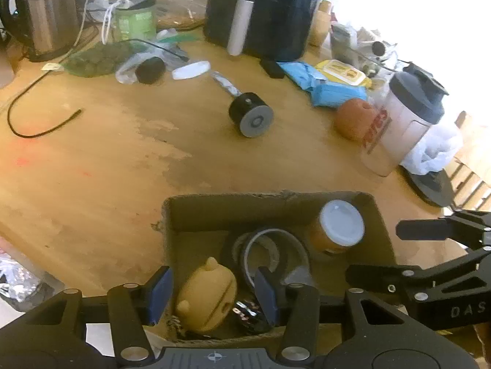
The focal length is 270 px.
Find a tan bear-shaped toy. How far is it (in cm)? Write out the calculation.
Location: (207, 296)
Edges: (185, 331), (226, 267)
Apparent size = √((226 − 185)² + (331 − 267)²) = 76 px
Real size ≈ 6.8 cm
Distance from the camera = focal length × real size ÷ apparent size = 270 × 6.8 ÷ 76 = 24.2 cm
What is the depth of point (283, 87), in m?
0.504
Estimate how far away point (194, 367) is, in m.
0.058
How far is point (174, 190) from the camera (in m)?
0.345
